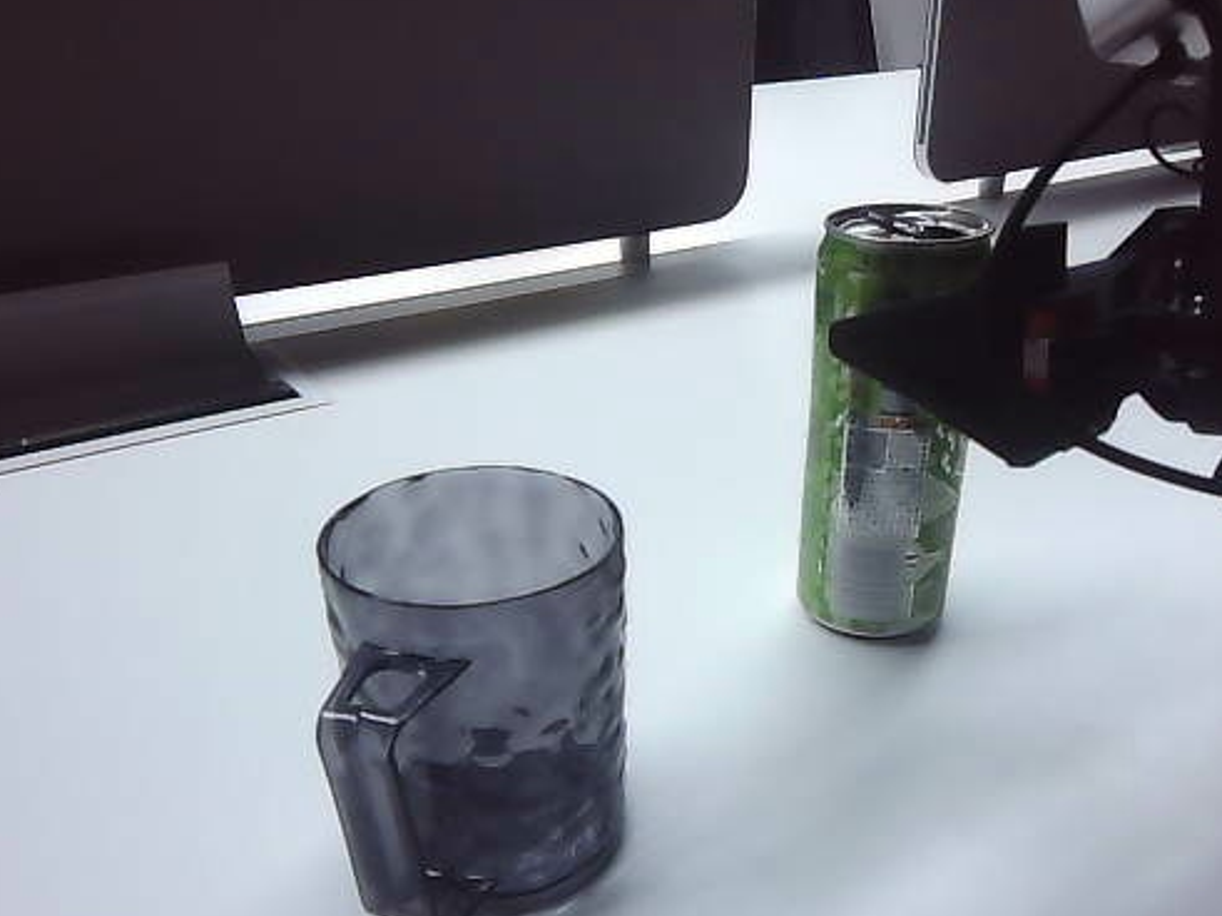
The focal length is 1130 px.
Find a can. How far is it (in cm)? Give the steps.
Location: (882, 496)
Edges: (859, 635), (909, 205)
Span in the image = sqrt((909 - 859)^2 + (635 - 205)^2) = 433 px
Real span ≈ 14.5 cm
Depth = focal length * real span / span in the image = 1130 * 14.5 / 433 = 37.8 cm
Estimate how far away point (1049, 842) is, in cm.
32.2
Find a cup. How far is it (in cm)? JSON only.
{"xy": [471, 720], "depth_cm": 26.0}
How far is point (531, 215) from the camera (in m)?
0.775
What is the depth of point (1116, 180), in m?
1.126
